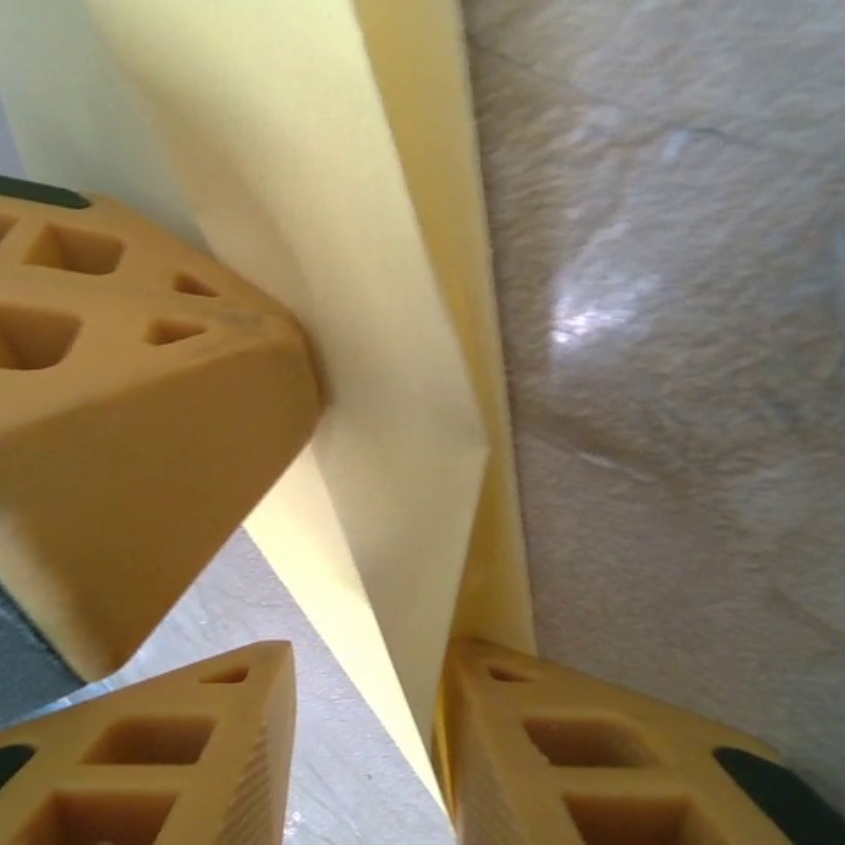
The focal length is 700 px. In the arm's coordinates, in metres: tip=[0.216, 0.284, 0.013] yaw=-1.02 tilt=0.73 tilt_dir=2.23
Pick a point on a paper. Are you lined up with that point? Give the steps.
Paper: at (307, 127)
Going straight down, the gripper lands at: (383, 661)
Gap right in the picture ≈ -0.009 m
Gap up in the picture ≈ 0.068 m
Picture right, in the arm's axes = (cos(yaw), sin(yaw)) = (cos(-1.02), sin(-1.02)) = (0.523, -0.852)
Picture up, in the arm's axes = (-sin(yaw), cos(yaw)) = (0.852, 0.523)
Move = gap right × picture right + gap up × picture up = -0.009 × (0.523, -0.852) + 0.068 × (0.852, 0.523) = (0.053, 0.043) m
Goal = tip + move = (0.216, 0.284) + (0.053, 0.043) = (0.269, 0.327) m
Distance to move = √(0.053² + 0.043²) = 0.068 m
Lined up (within 0.02 m)? 0.068 ≥ 0.02, so no
